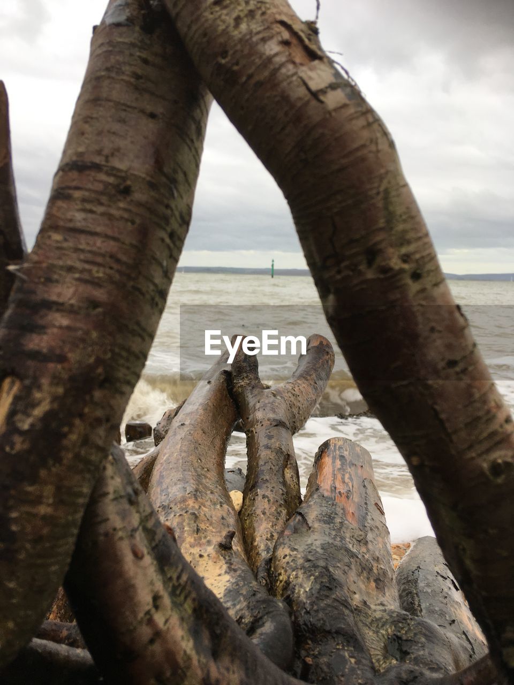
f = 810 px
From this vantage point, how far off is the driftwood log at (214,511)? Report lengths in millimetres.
Maybe 1932 millimetres.
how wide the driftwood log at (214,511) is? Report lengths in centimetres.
My estimate is 16.3 centimetres.
